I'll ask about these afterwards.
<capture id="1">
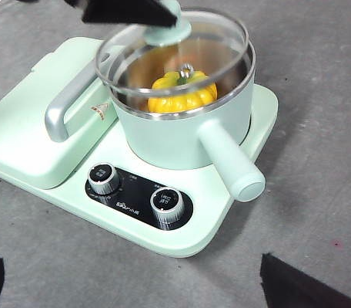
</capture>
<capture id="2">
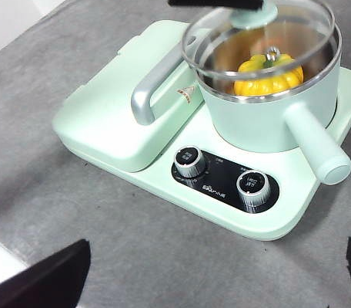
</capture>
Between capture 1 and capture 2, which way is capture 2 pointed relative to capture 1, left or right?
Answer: Left.
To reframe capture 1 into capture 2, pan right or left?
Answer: Left.
